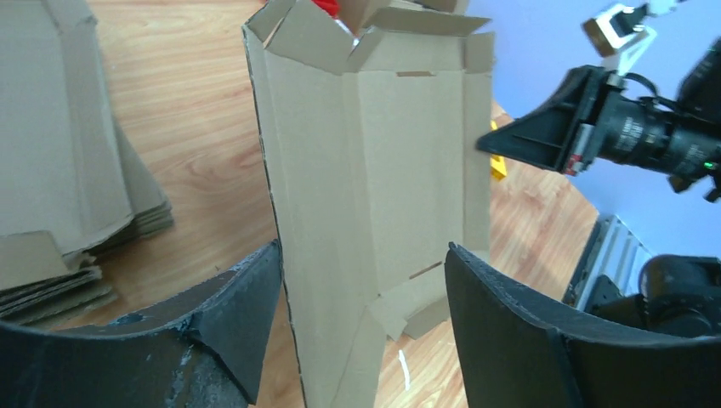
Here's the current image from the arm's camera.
more distant of the surface at (668, 132) / the surface at (41, 104): surface at (668, 132)
the surface at (701, 316) observed depth (meters): 0.38
distance from camera to the surface at (322, 67) (meters): 0.23
the surface at (266, 218) camera distance (meters): 0.34
more distant: the surface at (438, 330) or the surface at (647, 202): surface at (647, 202)
point-to-point distance the surface at (647, 202)–the surface at (701, 316) (meters): 0.37
point-to-point distance the surface at (322, 67)–the surface at (266, 218) (meters): 0.16
